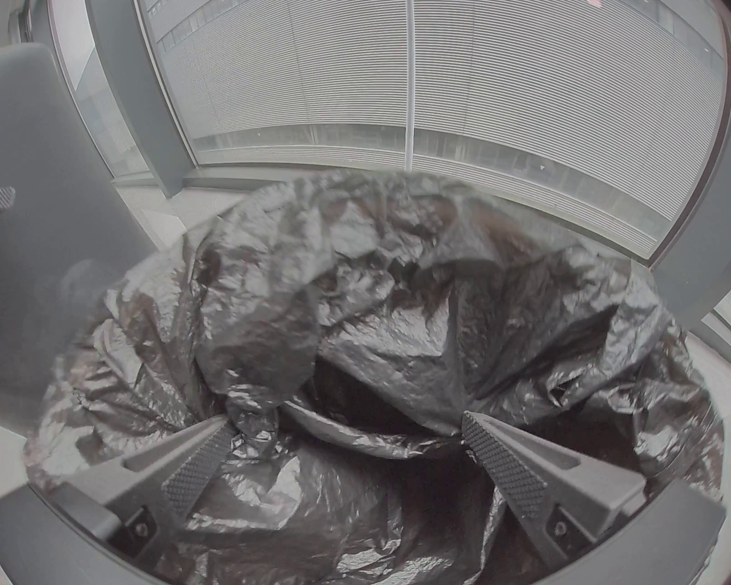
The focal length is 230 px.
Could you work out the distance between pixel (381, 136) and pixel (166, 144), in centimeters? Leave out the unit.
76.2
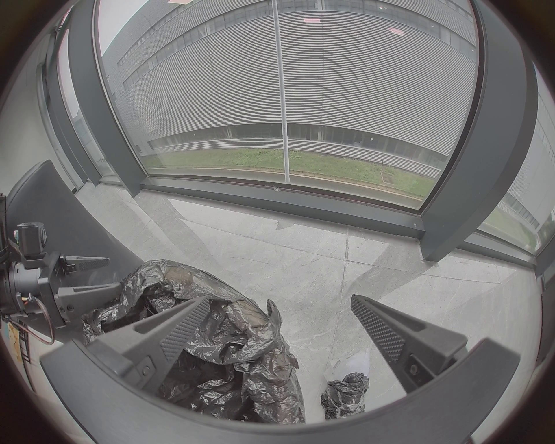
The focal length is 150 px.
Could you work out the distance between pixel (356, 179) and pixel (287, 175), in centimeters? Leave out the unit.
22.0
